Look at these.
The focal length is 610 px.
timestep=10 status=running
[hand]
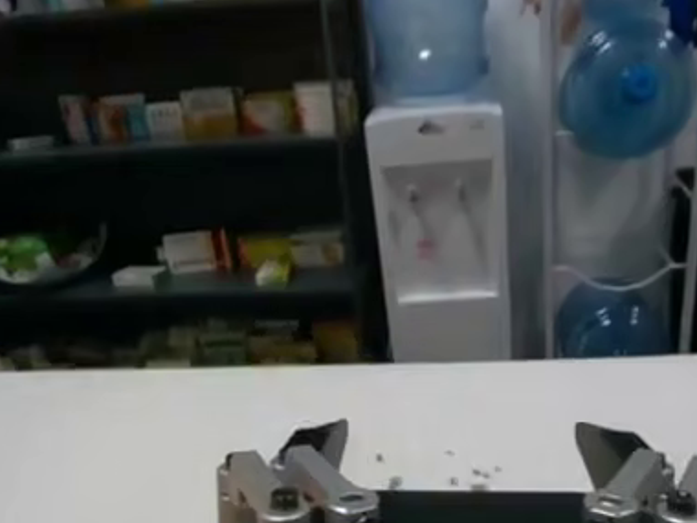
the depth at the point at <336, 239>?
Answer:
1.69 m.
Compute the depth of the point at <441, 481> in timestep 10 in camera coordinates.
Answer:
0.38 m.
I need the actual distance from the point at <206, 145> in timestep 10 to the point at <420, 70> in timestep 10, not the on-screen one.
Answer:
0.55 m.
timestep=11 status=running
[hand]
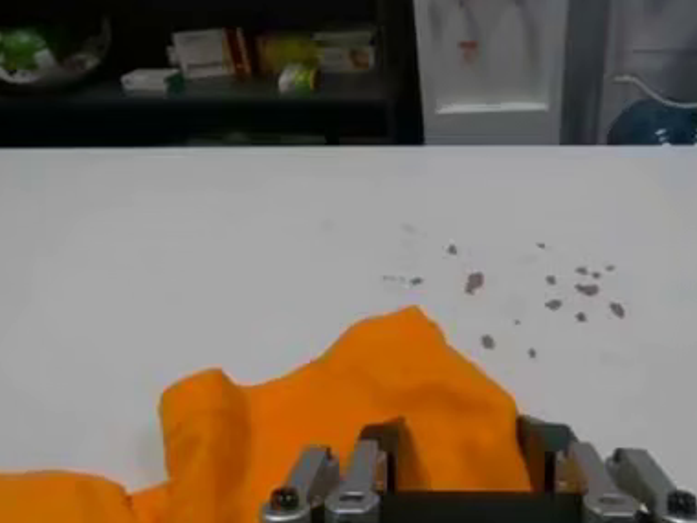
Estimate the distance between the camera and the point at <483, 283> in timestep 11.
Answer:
0.30 m.
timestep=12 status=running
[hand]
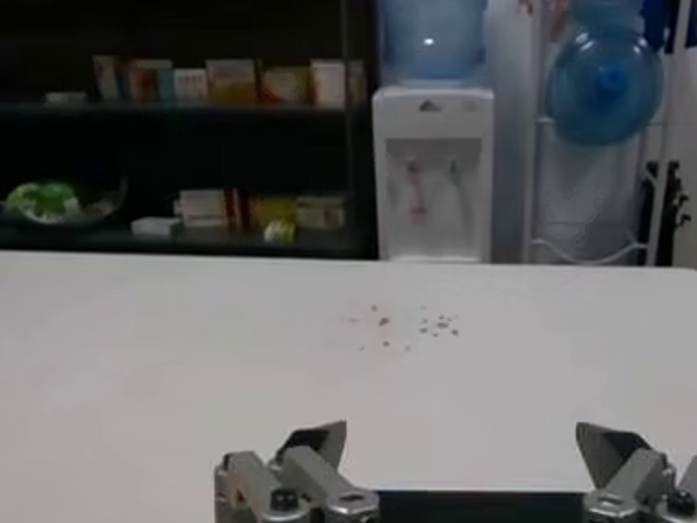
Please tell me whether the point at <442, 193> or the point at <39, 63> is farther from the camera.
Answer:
The point at <39, 63>.
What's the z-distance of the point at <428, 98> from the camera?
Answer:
1.45 m.
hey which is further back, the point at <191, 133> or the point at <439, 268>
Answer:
The point at <191, 133>.
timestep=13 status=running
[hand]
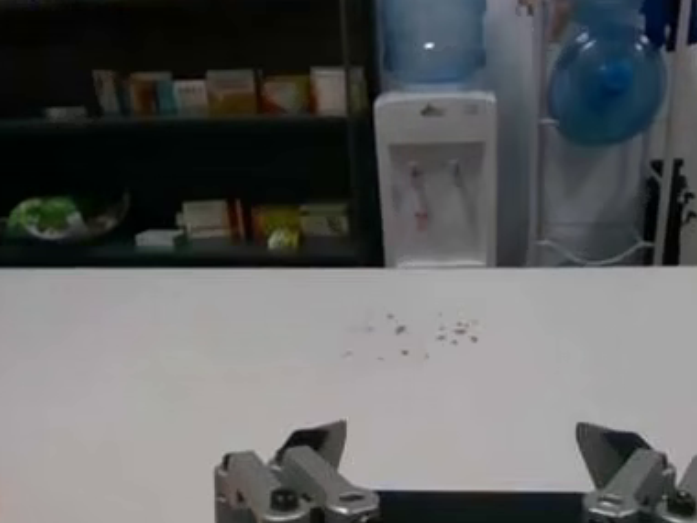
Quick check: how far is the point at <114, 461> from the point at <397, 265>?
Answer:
1.24 m.
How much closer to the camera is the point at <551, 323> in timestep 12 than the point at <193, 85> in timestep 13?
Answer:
1.31 m.
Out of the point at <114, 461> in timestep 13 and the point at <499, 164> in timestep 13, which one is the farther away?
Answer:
The point at <499, 164> in timestep 13.
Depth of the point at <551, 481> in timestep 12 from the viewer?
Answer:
0.35 m.
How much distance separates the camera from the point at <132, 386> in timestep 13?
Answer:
0.52 m.
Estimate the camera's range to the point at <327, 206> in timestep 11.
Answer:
0.39 m.
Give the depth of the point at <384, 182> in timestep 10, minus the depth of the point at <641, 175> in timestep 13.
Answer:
-0.39 m.
